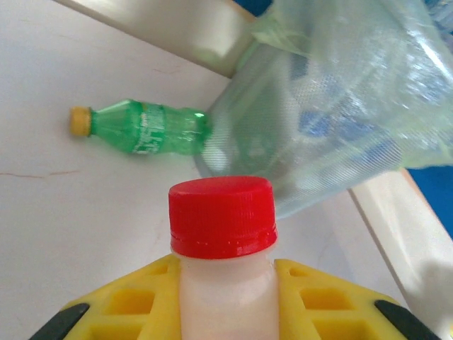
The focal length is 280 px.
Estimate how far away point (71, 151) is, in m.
0.288
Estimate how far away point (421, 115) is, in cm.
23.0
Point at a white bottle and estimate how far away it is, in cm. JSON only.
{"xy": [222, 216], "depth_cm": 6.8}
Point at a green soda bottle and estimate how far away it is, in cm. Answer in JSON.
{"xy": [134, 127], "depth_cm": 29.4}
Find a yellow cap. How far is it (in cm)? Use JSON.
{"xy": [81, 115], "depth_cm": 28.2}
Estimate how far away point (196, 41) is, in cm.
54.2
